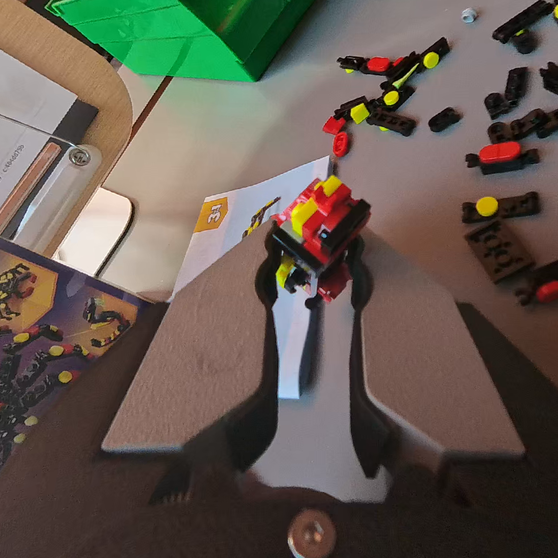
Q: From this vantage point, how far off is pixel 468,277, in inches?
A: 5.9 in from the camera.
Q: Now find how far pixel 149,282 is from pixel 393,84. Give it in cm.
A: It's about 20.3 cm.
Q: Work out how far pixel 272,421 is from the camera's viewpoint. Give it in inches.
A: 3.2 in, roughly.
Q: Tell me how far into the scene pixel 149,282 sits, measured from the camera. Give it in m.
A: Pixel 149,282 sits about 0.284 m away.
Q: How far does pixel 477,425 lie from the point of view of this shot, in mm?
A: It's roughly 65 mm from the lens.
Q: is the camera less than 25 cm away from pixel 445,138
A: yes
